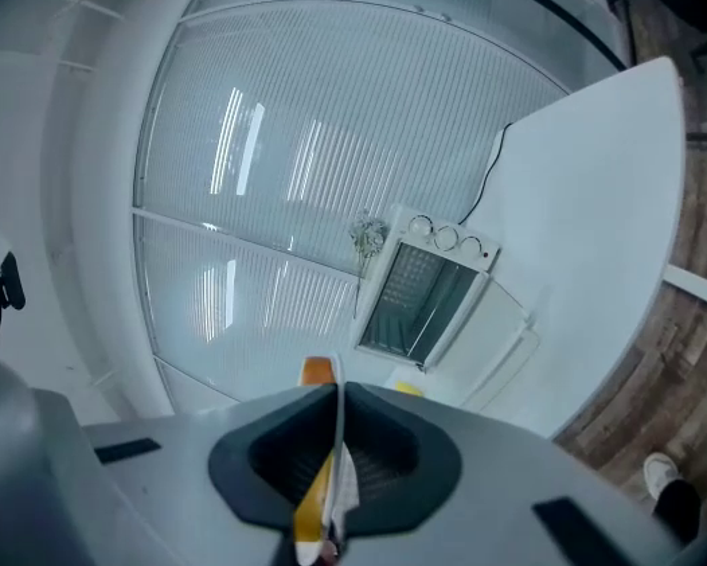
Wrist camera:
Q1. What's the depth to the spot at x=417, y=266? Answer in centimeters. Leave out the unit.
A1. 72.7

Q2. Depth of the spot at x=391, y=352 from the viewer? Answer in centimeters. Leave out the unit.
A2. 59.9

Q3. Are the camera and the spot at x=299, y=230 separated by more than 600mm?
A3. yes

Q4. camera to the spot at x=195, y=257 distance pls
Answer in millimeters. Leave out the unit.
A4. 821

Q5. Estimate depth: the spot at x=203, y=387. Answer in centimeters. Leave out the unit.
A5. 117.5

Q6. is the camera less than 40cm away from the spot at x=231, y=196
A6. no

